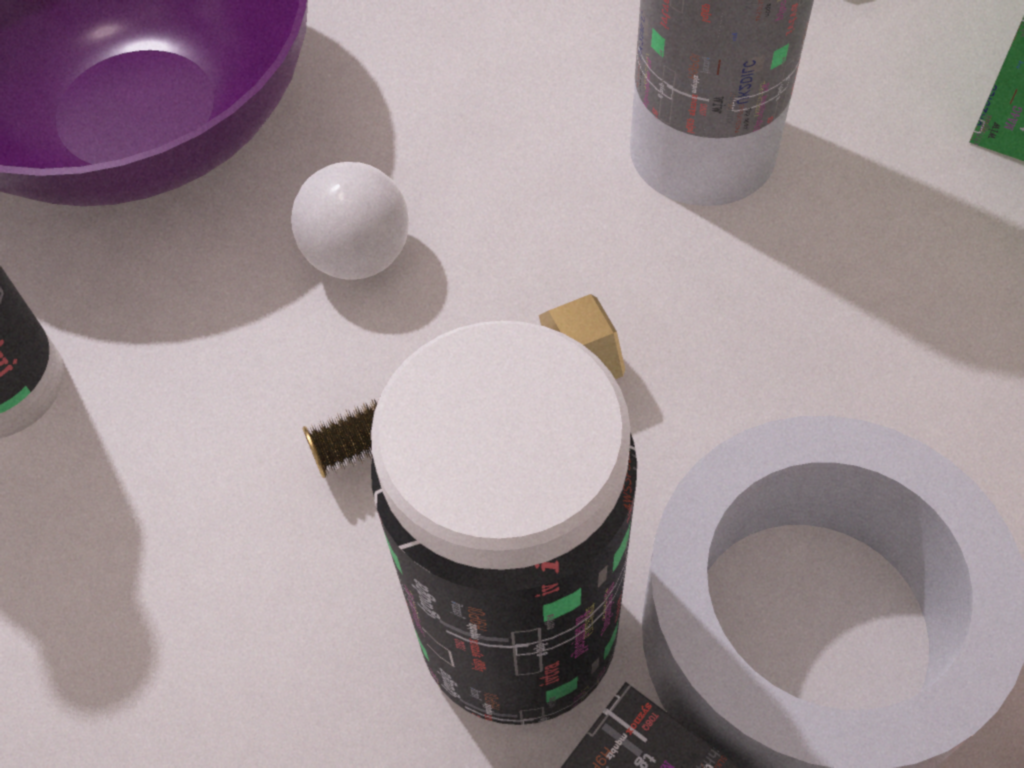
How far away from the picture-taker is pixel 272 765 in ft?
1.252

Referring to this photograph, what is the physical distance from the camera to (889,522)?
0.391 m

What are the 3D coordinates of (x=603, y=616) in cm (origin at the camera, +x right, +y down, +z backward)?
(2.4, 6.2, -32.7)

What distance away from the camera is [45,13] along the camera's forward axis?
1.730 feet

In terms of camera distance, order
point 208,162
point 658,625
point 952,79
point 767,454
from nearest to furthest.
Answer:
point 658,625
point 767,454
point 208,162
point 952,79

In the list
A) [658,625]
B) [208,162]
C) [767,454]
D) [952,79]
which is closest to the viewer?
[658,625]

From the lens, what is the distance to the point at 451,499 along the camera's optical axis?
0.877 feet

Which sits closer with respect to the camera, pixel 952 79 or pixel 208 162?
pixel 208 162

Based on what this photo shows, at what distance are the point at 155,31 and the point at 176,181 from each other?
0.118 meters

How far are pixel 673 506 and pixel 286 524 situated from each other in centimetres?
13.8

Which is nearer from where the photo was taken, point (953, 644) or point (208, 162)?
point (953, 644)

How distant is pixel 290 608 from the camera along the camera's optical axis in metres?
0.407

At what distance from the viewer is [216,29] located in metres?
0.530

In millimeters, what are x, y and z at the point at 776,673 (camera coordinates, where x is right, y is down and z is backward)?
(85, 93, -391)

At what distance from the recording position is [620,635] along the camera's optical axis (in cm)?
39.9

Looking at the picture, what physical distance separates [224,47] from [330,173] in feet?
0.402

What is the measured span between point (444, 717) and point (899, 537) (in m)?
0.156

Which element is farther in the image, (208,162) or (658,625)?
(208,162)

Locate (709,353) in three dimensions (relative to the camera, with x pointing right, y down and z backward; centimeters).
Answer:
(7.3, -1.1, -45.1)

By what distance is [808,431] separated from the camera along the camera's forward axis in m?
0.380

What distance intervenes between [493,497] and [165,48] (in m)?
0.348

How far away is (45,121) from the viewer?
0.513 metres

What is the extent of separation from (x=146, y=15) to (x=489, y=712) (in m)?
0.346
